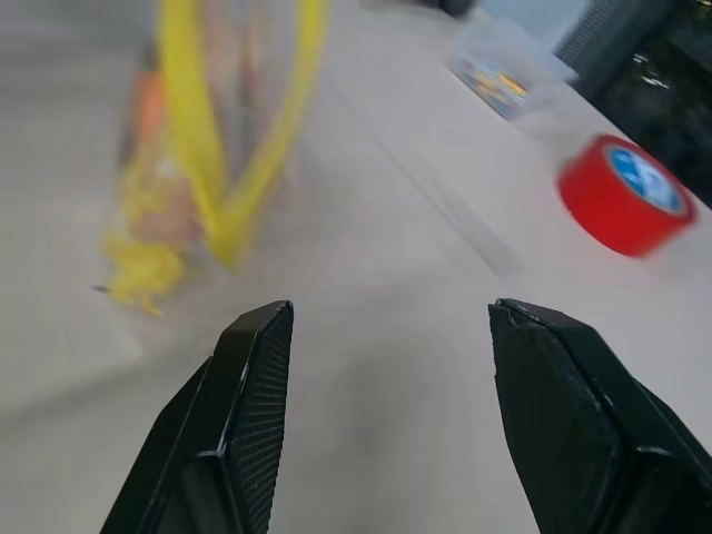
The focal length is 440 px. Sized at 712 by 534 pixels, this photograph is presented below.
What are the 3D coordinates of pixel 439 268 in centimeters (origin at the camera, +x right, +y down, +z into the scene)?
(5.4, -0.1, 26.7)

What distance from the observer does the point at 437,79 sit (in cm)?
42.6

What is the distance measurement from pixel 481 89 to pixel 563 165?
0.110 meters

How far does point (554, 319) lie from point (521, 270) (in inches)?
9.22

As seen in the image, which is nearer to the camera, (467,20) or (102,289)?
(102,289)

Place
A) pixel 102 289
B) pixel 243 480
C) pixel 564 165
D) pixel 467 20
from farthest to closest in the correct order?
pixel 467 20 > pixel 564 165 > pixel 102 289 > pixel 243 480

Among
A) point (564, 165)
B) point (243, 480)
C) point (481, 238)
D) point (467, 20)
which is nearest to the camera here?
point (243, 480)

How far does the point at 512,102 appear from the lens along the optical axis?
422mm

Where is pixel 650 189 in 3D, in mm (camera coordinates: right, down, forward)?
(255, -69, 369)

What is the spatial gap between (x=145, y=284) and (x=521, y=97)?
1.323 ft

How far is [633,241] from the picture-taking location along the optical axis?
0.352m

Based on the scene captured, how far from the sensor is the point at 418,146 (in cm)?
34.1

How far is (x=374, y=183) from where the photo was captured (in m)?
0.293

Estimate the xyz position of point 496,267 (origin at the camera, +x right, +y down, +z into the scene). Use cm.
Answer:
(9.7, -0.2, 29.0)

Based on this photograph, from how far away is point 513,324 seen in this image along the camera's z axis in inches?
3.40

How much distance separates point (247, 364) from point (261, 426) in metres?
0.011

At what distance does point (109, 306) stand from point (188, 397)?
13.5cm

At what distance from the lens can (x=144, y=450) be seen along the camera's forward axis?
0.200 ft

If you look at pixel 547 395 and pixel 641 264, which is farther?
pixel 641 264

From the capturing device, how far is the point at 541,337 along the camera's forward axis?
7.4 centimetres

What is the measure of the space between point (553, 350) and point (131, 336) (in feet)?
0.526

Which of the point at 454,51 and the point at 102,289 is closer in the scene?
the point at 102,289

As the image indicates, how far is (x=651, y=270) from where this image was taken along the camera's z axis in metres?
0.367
